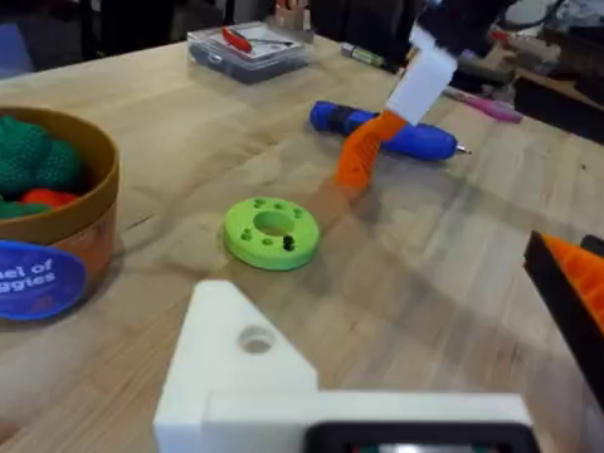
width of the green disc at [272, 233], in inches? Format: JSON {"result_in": 3.4}
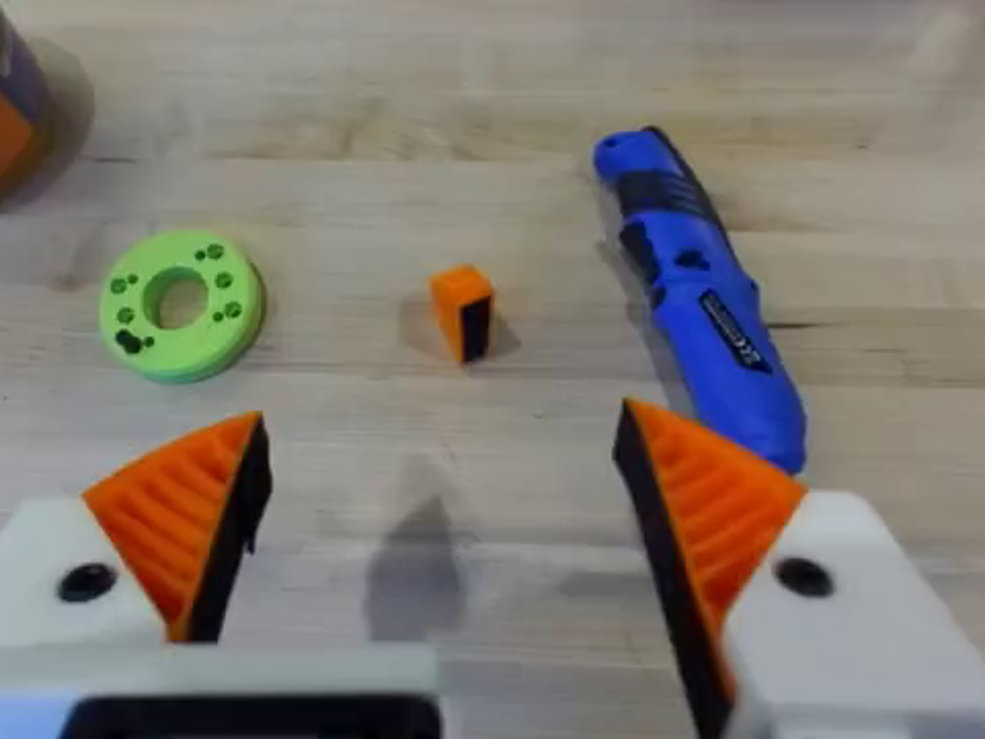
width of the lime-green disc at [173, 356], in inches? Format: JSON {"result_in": 3.6}
